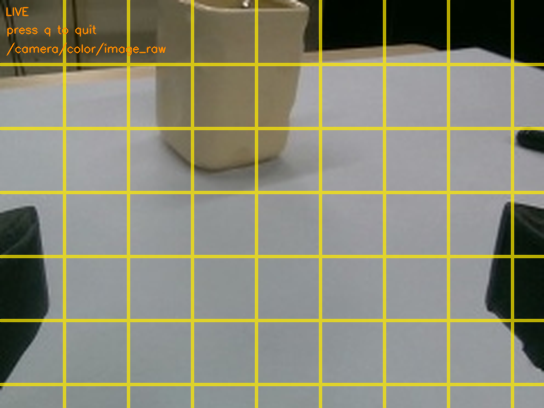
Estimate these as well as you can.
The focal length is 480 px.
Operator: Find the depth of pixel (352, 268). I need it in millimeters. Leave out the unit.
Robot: 263
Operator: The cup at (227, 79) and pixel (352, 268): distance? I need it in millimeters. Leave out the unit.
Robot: 132
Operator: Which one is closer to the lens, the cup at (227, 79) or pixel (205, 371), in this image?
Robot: pixel (205, 371)
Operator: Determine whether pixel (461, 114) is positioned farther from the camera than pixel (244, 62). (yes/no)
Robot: yes
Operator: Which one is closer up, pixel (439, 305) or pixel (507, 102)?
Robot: pixel (439, 305)
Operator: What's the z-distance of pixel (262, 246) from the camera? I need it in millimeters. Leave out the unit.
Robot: 267
